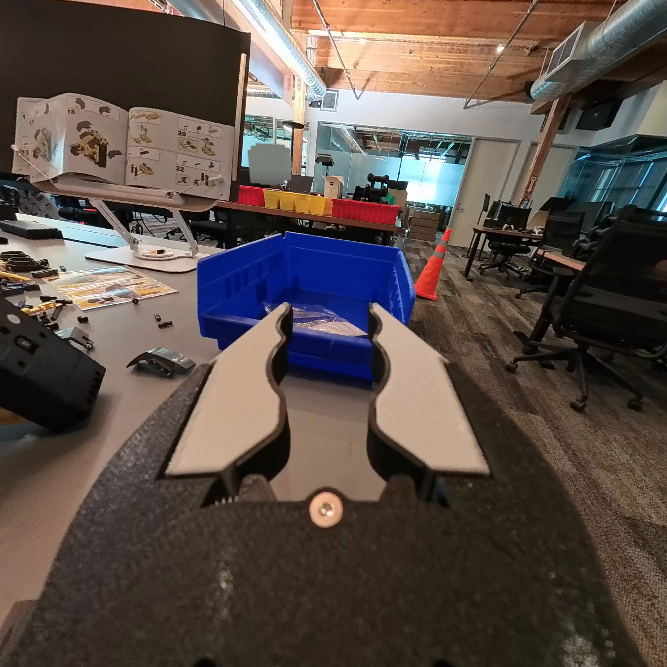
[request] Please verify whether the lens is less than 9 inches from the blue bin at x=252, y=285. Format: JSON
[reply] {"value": false}
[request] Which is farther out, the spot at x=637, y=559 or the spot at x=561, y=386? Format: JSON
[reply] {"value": "spot at x=561, y=386"}
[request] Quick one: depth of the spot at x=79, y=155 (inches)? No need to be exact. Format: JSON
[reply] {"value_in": 18}
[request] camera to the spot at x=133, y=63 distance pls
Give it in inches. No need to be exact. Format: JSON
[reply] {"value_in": 18}
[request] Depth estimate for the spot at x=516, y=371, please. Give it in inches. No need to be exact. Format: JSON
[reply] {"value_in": 73}
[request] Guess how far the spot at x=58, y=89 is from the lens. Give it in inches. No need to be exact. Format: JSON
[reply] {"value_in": 19}
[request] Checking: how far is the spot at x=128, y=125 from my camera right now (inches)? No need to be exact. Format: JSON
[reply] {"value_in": 19}
